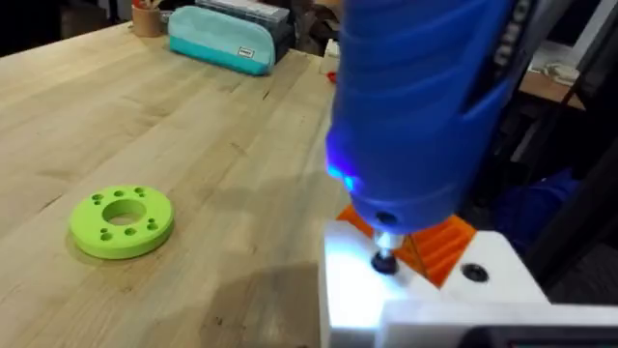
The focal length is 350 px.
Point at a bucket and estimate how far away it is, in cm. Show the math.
Location: (148, 18)
Opposite edges: (133, 21), (160, 21)
Size in pixels = 160 - 133 = 27 px
Real size ≈ 5.5 cm
Depth = focal length × real size / size in pixels = 350 × 5.5 / 27 = 71.3 cm
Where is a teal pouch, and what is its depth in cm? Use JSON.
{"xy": [225, 41], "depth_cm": 68.2}
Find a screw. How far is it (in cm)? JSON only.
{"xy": [385, 261], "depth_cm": 9.2}
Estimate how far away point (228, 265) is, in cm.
33.2
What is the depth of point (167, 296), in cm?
29.5
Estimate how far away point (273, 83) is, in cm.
68.8
